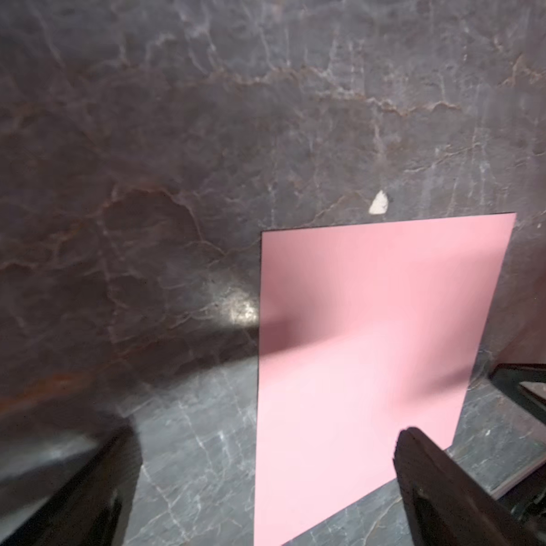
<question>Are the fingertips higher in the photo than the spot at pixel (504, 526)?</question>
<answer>yes</answer>
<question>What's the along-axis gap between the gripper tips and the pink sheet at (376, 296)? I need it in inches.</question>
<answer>1.9</answer>
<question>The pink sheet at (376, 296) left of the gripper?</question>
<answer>no</answer>
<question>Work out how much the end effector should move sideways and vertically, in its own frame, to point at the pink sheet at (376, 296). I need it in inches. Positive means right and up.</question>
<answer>[1.8, 0.8]</answer>
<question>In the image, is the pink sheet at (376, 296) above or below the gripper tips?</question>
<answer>above</answer>
